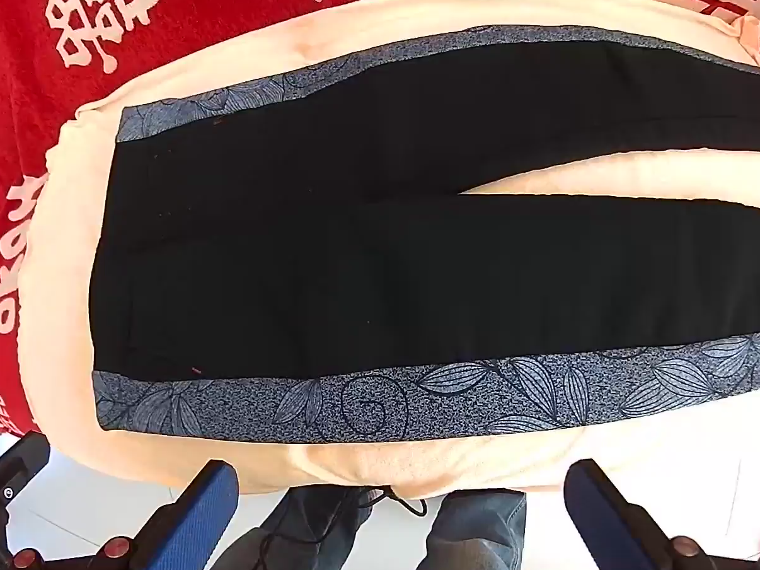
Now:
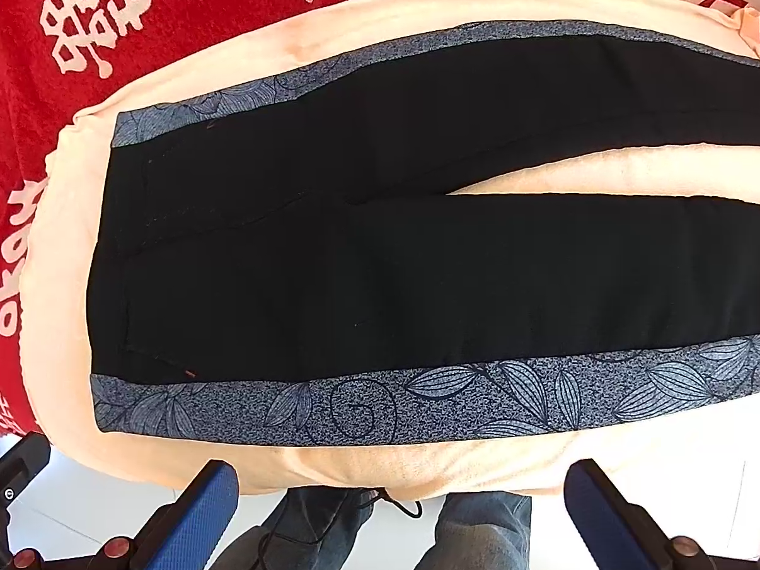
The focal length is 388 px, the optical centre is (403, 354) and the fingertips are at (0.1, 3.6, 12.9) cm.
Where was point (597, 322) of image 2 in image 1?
[601, 322]
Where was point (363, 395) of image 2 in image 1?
[375, 391]
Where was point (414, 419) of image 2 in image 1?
[426, 416]
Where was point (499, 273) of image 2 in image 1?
[509, 272]
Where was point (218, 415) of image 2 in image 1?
[226, 412]
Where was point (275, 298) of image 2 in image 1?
[283, 295]
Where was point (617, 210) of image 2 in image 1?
[623, 212]
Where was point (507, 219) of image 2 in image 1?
[516, 220]
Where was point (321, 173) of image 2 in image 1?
[330, 171]
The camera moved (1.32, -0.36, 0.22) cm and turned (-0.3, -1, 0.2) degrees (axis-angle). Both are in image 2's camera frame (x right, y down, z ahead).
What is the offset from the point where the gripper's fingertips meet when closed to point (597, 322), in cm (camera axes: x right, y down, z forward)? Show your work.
Match in image 1: (601, 322)
Lens distortion: too large to triangulate
Estimated depth ≈ 24.1 cm
Right of the camera ≈ 13.2 cm
Down from the camera ≈ -2.2 cm
Offset = (right, down, depth) − fingertips = (13.2, -2.2, 24.1) − (0.1, 3.6, 12.9) = (13.1, -5.8, 11.2) cm
Between the fingers? no
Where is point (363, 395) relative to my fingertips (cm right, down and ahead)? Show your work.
Match in image 1: (375, 391)
Lens distortion: small
Without the rotation = (375, 391) rotated by (0.3, 1, -0.2) degrees = (382, 389)
Parallax in x = 382 − 363 = 19 px
Pixels from centre = 382 − 403 = -21 px
Depth = (focal length × move right − pixels from centre × move ahead) ÷ parallax = (388 × 1.32 − (-21) × 0.22) ÷ 19 = (512.16 − (-4.62)) ÷ 19 = 516.78 ÷ 19 = 27.2 cm
Right of the camera = (x − centre x) × depth ÷ focal length = (363 − 403) × 27.2 ÷ 388 = -2.8 cm
Down from the camera = (y − centre y) × depth ÷ focal length = (395 − 354) × 27.2 ÷ 388 = 2.9 cm
Offset = (right, down, depth) − fingertips = (-2.8, 2.9, 27.2) − (0.1, 3.6, 12.9) = (-2.9, -0.7, 14.3) cm
Between the fingers? no
